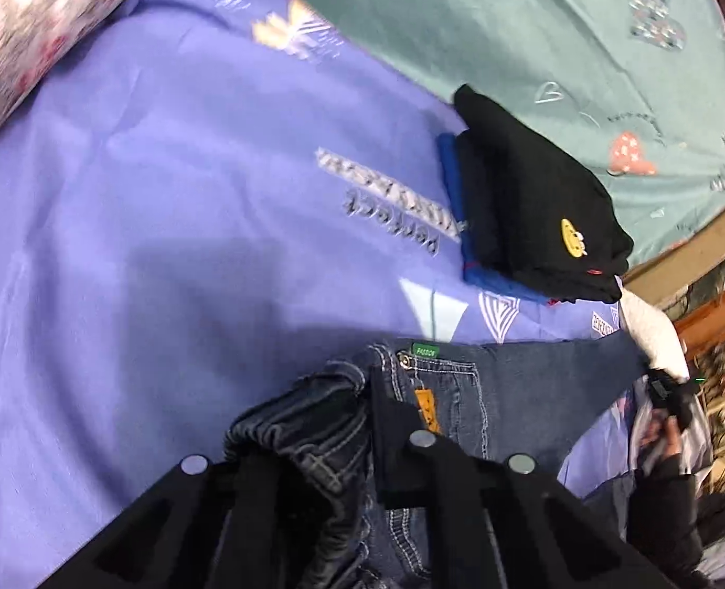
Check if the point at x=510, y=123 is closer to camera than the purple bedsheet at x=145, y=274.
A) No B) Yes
A
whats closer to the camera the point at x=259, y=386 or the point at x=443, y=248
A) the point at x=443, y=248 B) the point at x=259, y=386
B
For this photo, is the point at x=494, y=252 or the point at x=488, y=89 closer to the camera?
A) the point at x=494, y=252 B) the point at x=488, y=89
A
